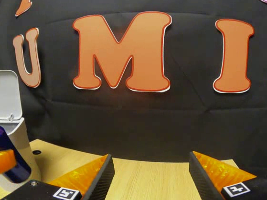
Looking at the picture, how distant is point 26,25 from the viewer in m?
0.552

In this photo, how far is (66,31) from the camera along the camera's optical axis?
518 mm

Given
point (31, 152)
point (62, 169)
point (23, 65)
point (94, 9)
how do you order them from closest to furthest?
point (31, 152)
point (94, 9)
point (62, 169)
point (23, 65)

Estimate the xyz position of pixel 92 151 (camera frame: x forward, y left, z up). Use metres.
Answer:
(0.697, 0.204, -0.292)

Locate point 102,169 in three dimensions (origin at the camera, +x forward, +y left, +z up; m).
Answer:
(0.119, 0.028, -0.068)

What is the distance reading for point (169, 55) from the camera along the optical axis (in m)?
0.463

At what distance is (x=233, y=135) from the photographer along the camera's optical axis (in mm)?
513

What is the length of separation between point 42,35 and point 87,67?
314 mm

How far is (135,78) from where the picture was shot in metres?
0.505

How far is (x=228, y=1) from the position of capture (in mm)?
366

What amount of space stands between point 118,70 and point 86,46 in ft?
0.537

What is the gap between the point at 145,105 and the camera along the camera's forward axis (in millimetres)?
537

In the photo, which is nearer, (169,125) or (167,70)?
(167,70)

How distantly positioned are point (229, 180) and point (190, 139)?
51.5 centimetres

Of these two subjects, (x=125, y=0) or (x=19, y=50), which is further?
(x=19, y=50)

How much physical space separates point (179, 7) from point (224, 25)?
17.5cm

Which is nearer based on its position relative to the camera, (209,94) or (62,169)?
(209,94)

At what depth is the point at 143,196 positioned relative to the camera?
1.394 ft

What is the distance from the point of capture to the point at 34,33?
19.31 inches

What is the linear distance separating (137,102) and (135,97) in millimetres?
25

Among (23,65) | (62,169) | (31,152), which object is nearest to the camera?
(31,152)

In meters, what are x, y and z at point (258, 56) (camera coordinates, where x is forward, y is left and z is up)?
(0.399, -0.453, 0.168)

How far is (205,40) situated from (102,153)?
69.0cm
